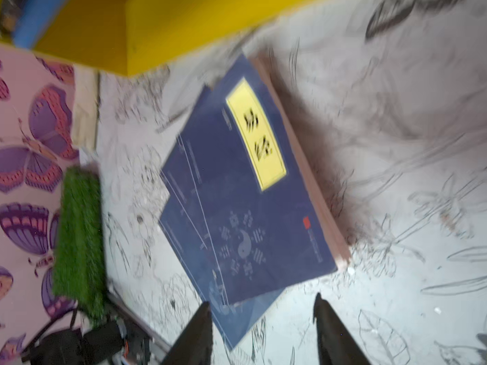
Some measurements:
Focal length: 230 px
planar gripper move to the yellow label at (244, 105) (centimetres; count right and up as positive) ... [-1, 5]
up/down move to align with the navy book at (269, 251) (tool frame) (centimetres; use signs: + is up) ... -5
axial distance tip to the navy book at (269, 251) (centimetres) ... 9
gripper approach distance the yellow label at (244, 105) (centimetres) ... 16
